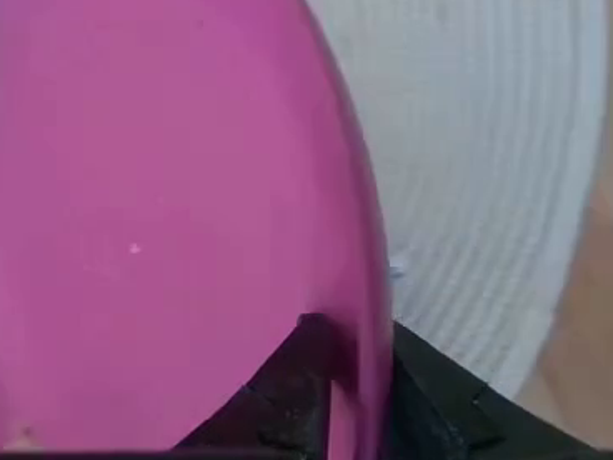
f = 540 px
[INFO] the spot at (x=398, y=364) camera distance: 84mm
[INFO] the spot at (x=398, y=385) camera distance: 82mm
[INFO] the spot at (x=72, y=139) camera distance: 148mm
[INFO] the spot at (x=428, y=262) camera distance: 175mm
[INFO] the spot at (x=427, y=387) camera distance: 74mm
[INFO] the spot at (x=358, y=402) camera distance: 87mm
